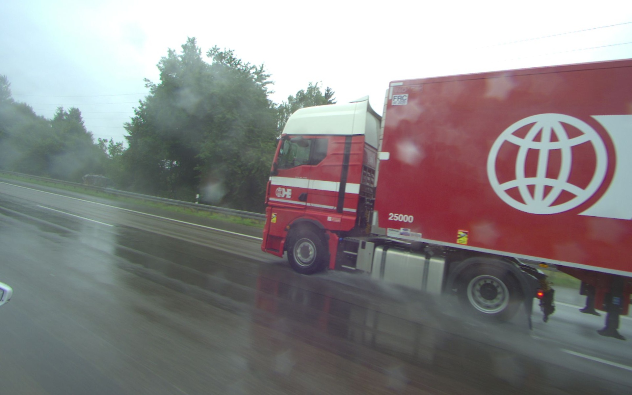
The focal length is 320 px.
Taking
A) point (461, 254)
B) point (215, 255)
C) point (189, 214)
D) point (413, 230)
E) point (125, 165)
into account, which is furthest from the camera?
point (125, 165)

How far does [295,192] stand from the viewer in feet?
23.6

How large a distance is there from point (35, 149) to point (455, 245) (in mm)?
59168

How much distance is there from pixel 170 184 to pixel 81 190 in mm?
11365

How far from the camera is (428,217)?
578 centimetres

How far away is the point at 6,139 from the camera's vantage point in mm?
49233

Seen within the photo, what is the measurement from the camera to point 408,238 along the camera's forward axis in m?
5.84

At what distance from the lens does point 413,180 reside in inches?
235

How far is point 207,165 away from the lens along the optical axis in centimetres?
2797

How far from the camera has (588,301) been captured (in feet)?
15.2

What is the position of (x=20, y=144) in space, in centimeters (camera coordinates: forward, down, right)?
(4782, -879, -4372)

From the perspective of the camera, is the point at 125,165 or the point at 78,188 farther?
the point at 125,165

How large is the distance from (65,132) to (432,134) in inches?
2390

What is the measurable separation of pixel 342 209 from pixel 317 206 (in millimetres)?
647

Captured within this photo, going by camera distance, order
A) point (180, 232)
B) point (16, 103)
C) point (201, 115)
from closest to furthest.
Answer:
point (180, 232) → point (201, 115) → point (16, 103)

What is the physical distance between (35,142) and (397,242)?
5924 cm

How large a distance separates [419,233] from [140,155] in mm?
40174

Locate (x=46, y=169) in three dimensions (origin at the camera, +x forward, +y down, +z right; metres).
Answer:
(47.07, -5.17, -39.25)

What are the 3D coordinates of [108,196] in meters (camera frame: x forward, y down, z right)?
(26.33, -0.78, -16.92)

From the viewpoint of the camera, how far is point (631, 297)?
229 inches

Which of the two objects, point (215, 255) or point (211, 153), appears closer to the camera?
point (215, 255)

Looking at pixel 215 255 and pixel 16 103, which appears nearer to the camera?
pixel 215 255

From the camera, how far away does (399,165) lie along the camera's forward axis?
706 centimetres
